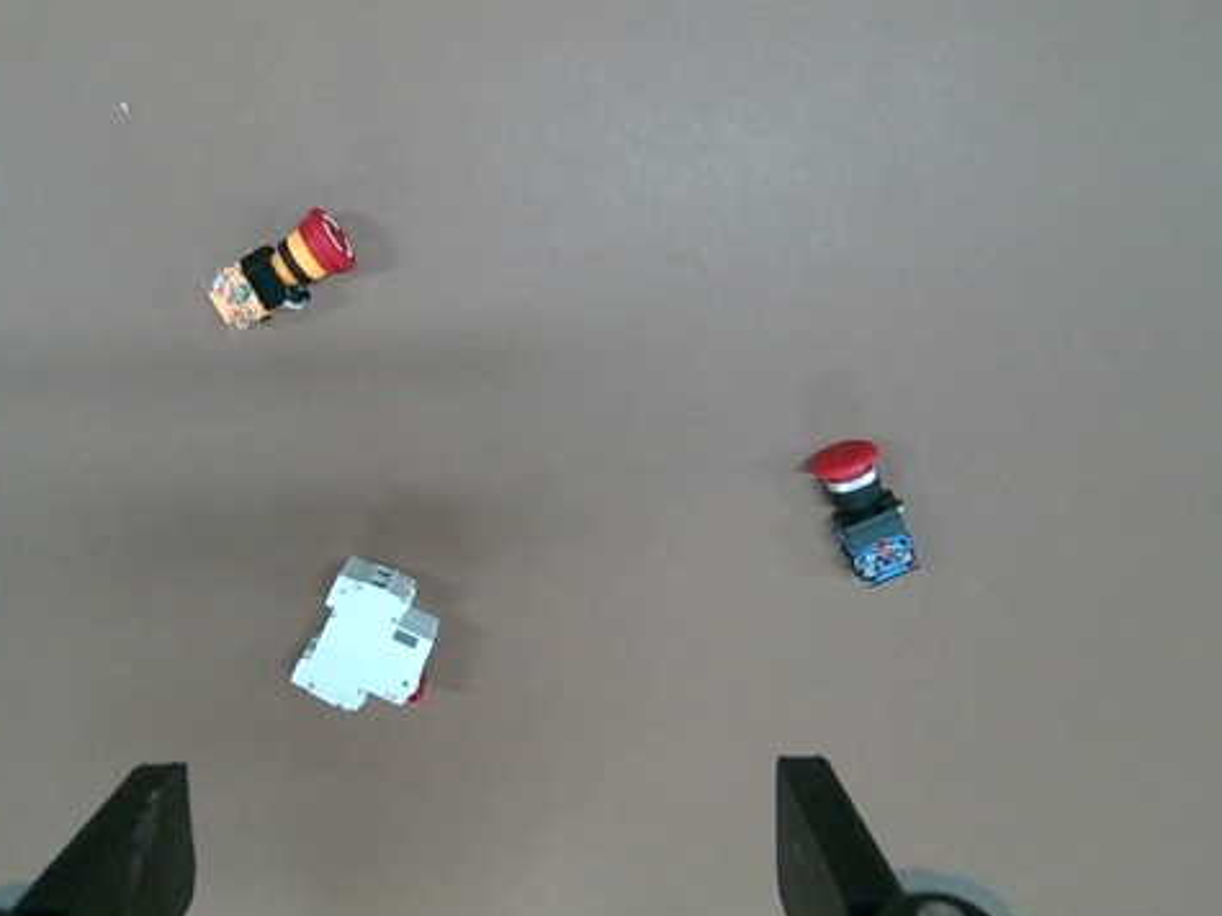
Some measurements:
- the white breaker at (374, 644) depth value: 0.566 meters
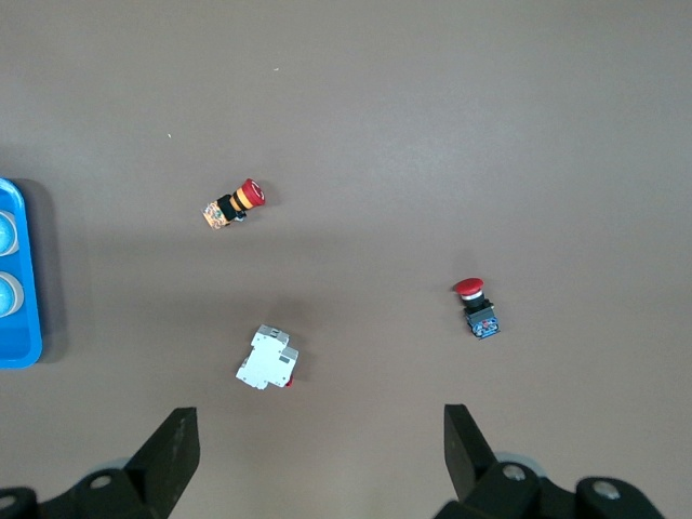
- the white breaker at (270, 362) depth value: 0.566 meters
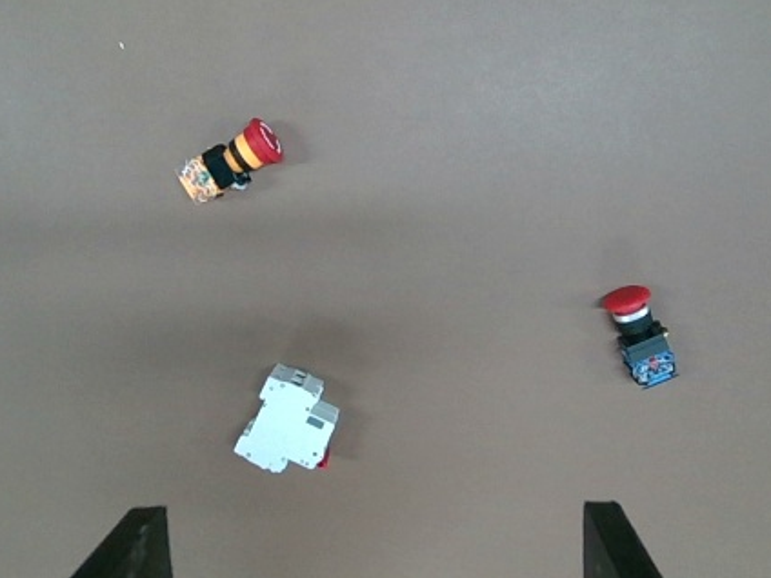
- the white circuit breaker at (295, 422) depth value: 0.566 meters
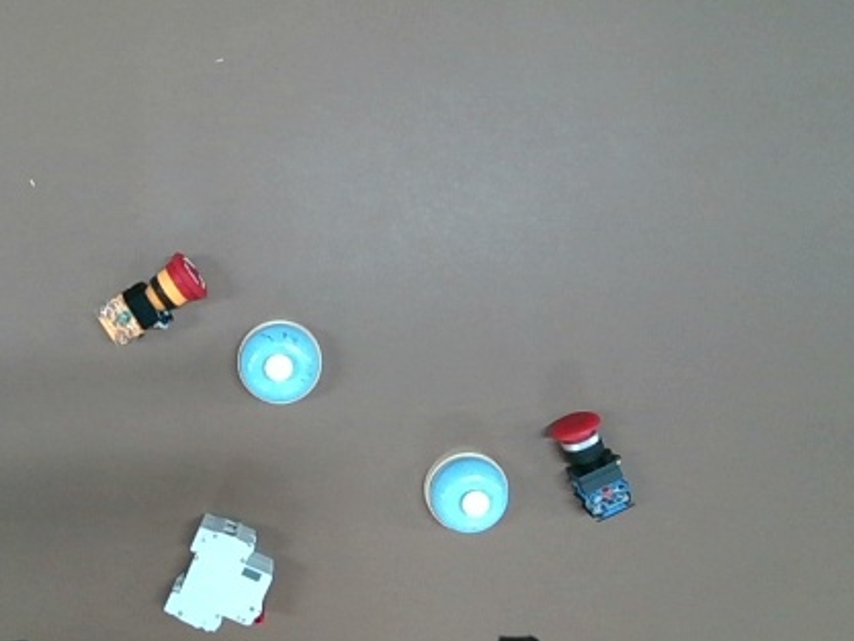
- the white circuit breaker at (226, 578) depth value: 0.595 meters
